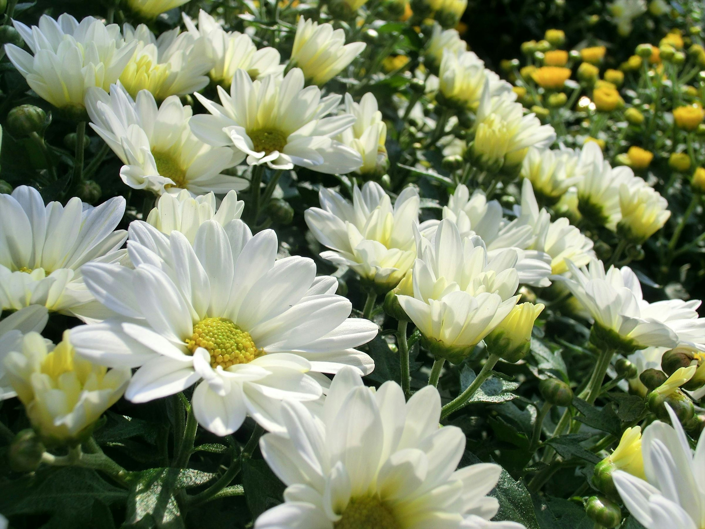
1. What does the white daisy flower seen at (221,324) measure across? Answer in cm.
6 centimetres
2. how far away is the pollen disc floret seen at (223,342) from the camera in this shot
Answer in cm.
20 centimetres
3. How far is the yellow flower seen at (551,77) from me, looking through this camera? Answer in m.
0.49 metres
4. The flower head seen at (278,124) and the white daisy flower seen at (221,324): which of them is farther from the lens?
the flower head
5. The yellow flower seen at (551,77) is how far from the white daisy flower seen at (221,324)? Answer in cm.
33 centimetres
